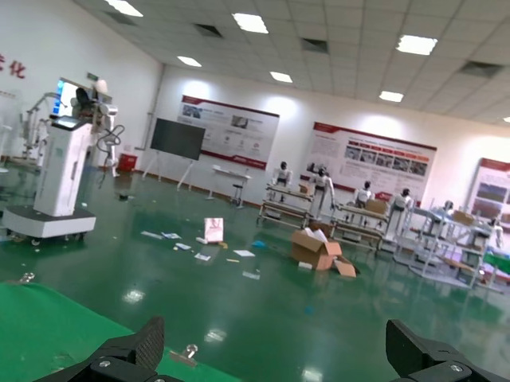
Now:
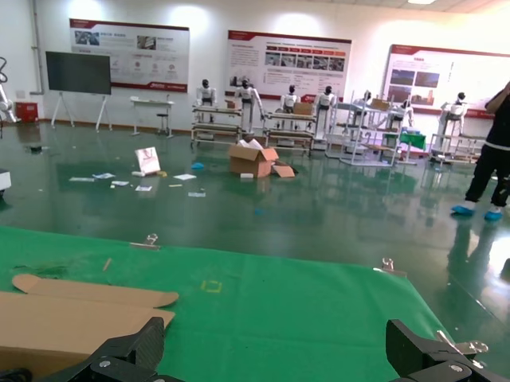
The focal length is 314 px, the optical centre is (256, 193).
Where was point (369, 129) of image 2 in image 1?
[447, 241]
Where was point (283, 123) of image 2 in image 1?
[352, 217]
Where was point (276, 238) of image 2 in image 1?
[322, 347]
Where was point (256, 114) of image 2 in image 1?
[326, 203]
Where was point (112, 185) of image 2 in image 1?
[175, 247]
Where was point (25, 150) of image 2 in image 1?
[115, 196]
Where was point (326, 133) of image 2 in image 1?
[397, 235]
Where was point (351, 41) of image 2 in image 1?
[436, 149]
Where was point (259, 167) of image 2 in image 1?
[319, 259]
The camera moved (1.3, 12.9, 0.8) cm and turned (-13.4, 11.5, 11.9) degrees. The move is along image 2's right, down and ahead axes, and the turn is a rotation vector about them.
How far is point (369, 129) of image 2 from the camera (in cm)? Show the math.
In image 1: (447, 241)
Lens distortion: small
With the camera's turn undone = (447, 241) rotated by (13.4, -11.5, -11.9) degrees = (368, 136)
Disparity in y = 136 - 129 = 7 px, too small to triangulate
Depth by eye ~ 557.5 cm
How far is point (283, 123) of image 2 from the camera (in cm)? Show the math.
In image 1: (352, 217)
Lens distortion: small
With the camera's turn undone = (352, 217) rotated by (13.4, -11.5, -11.9) degrees = (283, 130)
Disparity in y = 130 - 123 = 7 px, too small to triangulate
Depth by eye ~ 618.5 cm
